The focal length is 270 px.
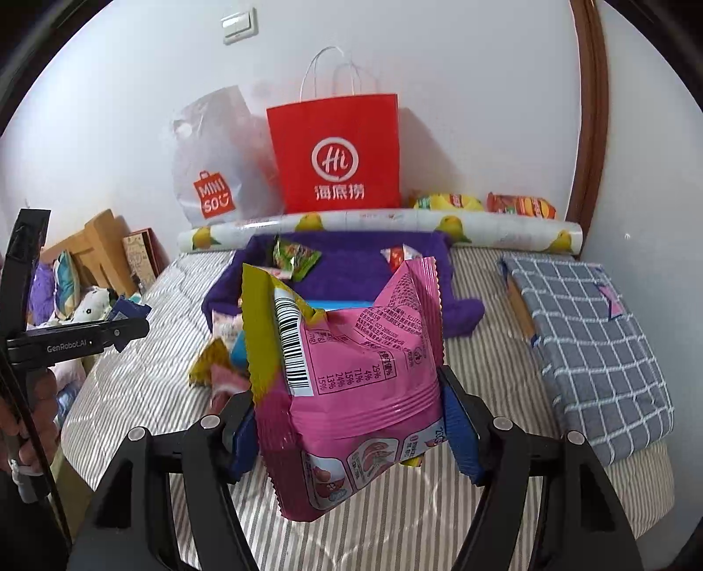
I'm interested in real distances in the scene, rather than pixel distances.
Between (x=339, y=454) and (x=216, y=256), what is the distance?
55.2 centimetres

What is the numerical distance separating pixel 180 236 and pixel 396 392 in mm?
620

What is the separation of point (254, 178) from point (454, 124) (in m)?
0.430

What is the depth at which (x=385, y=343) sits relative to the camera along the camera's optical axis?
0.094 m

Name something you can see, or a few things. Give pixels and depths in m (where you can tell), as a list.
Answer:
- light switch [239, 24]
- white wall [483, 110]: 0.424 m

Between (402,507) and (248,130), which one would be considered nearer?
(402,507)

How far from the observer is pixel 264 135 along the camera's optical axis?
464 millimetres

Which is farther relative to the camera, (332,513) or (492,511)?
(332,513)

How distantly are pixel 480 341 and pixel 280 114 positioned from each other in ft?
1.576

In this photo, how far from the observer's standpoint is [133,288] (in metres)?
0.765

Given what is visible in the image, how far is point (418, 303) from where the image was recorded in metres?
0.112

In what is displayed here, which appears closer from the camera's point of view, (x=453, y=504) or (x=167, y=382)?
(x=453, y=504)

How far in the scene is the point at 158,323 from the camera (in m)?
0.376

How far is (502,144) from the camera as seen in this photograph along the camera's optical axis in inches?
18.37

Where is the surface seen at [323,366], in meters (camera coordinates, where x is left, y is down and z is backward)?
(0.010, 0.020, -0.081)

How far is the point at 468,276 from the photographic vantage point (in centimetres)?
41.1

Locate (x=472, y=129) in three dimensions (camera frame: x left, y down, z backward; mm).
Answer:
(-248, -364, -461)

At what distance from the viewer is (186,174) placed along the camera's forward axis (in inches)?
17.37
